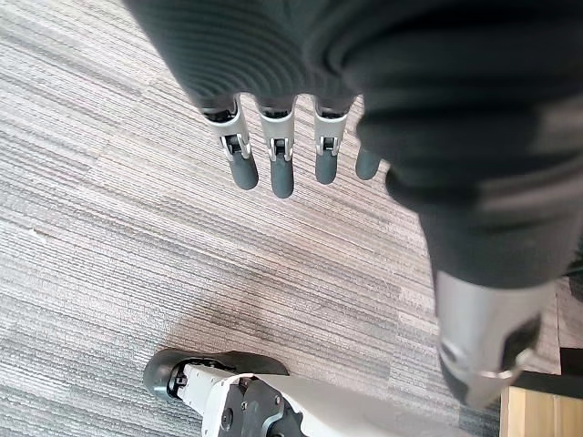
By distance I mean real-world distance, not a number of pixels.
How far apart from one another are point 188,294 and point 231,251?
84 mm

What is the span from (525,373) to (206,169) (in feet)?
1.710

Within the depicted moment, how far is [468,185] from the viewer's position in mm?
49

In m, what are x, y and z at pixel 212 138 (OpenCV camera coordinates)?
(-0.144, -0.145, 0.458)

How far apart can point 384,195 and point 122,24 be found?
1.782 feet

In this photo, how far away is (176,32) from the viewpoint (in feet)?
0.205

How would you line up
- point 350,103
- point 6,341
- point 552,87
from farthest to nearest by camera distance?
point 6,341 > point 350,103 > point 552,87

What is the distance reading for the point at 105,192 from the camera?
0.392 metres

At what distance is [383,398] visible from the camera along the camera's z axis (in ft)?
1.389

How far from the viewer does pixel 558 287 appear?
1.959 ft

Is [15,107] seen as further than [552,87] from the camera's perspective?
Yes

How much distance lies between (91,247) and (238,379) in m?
0.304

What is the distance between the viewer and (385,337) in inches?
17.71

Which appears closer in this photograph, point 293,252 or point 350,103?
point 350,103

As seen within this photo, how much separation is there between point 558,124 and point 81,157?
0.506 meters

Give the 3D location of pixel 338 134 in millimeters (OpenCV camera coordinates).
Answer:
(21, -50, 148)

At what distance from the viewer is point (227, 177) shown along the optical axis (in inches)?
17.63

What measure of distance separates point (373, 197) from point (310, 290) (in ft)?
0.709

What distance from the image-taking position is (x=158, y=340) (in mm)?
365

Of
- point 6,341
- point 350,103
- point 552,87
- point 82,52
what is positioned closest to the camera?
point 552,87

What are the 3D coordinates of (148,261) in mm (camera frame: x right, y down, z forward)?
(-211, 50, 385)

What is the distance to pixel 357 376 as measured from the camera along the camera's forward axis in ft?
1.378

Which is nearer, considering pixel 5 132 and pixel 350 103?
pixel 350 103
